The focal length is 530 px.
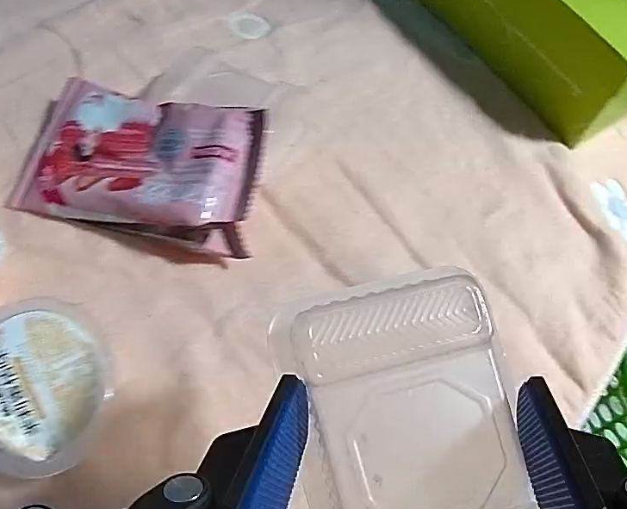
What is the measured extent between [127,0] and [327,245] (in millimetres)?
233

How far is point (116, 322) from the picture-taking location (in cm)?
22.4

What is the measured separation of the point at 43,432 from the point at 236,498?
137 mm

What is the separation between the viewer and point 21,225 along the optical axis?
23.8 cm

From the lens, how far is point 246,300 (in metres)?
0.24

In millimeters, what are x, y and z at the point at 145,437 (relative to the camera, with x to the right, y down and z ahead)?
(-71, 74, 203)

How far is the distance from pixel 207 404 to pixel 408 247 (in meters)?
0.13

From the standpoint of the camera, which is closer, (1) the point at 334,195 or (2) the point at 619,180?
(1) the point at 334,195

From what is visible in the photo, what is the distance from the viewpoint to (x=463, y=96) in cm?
33.2

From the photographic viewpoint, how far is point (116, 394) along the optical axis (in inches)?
8.24

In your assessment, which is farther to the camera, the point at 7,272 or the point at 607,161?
the point at 607,161

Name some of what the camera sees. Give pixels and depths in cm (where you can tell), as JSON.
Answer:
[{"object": "pink wrapper", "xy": [144, 162], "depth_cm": 24.7}, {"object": "lime-green box", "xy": [549, 7], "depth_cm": 28.0}, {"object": "peach bed cover", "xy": [325, 205], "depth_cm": 27.1}, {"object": "clear plastic tray", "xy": [402, 351]}]

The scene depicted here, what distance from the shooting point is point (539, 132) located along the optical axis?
0.33 m

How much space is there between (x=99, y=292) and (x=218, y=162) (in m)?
0.08

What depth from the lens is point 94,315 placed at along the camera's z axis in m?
0.22

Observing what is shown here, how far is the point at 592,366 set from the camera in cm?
24.7

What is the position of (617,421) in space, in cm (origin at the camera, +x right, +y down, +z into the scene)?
(21.7, 12.4, 32.7)

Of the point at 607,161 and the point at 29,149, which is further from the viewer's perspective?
the point at 607,161
